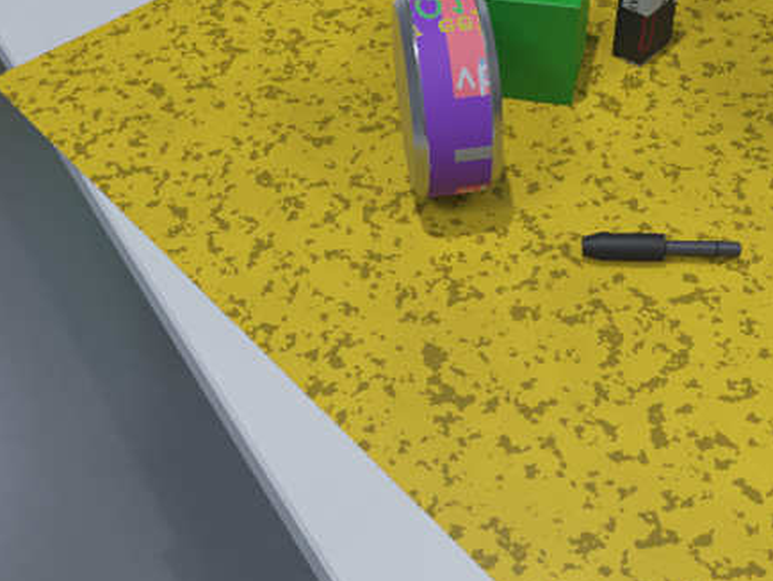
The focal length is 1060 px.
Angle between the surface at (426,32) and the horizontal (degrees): 18 deg
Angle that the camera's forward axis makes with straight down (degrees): 41 deg
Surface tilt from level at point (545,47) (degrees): 90 deg
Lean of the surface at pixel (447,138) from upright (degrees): 15 deg
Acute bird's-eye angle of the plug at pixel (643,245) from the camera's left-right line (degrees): 5 deg
